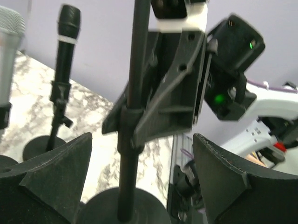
Relative to the end effector, the silver-grey mic seen at (8, 42) falls on the left.
In the pointing direction, the distance still to close between the jaws and the silver-grey mic seen at (8, 42) is 18.5 centimetres.
